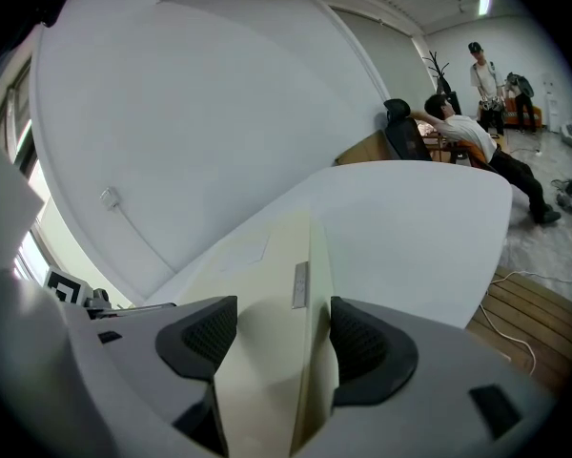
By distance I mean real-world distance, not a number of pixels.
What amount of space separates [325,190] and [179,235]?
0.642 m

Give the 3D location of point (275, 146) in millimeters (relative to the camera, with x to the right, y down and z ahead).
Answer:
(-47, -397, 631)

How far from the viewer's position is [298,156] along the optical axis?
68.7 cm

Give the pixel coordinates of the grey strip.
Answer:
(300,285)

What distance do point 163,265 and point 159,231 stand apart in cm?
17.7

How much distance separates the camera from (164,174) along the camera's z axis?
47.8 centimetres

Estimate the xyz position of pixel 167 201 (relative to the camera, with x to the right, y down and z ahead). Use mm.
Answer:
(-519, -117, 513)

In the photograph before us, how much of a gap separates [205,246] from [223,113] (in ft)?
2.044

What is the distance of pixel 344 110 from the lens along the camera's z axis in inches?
27.97

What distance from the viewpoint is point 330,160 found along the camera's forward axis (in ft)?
2.502

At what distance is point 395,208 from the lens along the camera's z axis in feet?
0.582

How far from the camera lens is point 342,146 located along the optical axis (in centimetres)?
76.9

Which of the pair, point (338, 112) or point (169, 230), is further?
point (338, 112)

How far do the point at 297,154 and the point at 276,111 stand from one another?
9.48 inches

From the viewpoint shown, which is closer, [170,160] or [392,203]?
[392,203]

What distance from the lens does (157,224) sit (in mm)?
518

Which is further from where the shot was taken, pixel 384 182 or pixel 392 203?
pixel 384 182

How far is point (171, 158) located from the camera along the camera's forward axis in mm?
472
